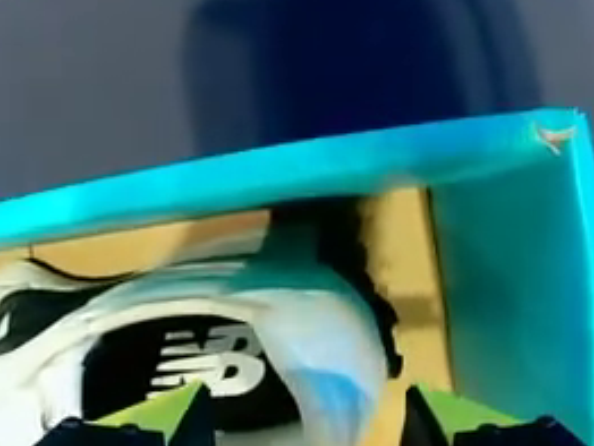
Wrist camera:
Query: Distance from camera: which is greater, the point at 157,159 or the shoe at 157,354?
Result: the point at 157,159
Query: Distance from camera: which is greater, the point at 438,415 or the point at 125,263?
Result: the point at 125,263
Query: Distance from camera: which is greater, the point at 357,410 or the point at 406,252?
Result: the point at 406,252
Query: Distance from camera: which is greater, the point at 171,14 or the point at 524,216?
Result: the point at 171,14
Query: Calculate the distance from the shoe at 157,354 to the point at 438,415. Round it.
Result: 13 centimeters
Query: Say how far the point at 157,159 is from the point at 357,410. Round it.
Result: 17 centimeters
